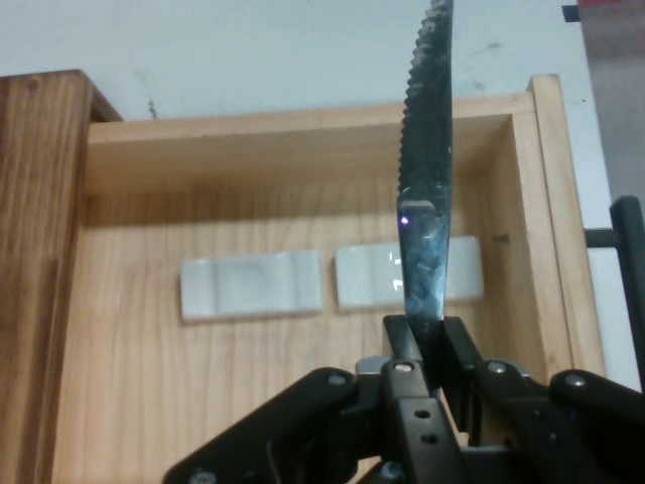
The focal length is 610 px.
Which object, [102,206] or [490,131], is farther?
[102,206]

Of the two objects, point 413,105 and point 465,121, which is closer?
point 413,105

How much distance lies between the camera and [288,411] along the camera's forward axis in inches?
4.74

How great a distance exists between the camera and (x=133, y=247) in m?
0.497

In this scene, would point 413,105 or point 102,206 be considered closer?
point 413,105

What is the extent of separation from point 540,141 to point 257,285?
223 millimetres

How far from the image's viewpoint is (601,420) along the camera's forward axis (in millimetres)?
124

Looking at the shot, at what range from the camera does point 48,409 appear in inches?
13.80

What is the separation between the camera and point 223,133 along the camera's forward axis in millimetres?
421

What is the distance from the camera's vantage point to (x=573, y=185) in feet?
1.243

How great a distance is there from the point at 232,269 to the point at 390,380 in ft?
1.125

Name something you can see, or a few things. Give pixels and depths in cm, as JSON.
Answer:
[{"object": "serrated knife", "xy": [429, 171], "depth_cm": 17.8}]

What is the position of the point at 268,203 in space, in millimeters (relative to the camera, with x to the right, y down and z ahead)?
(-45, -31, 498)

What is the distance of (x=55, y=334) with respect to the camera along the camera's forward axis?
0.363m

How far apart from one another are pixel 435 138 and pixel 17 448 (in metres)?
0.298

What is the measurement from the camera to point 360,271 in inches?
17.86

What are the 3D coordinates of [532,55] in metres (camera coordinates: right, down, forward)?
(0.178, -0.158, 0.523)

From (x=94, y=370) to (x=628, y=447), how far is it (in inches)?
16.73
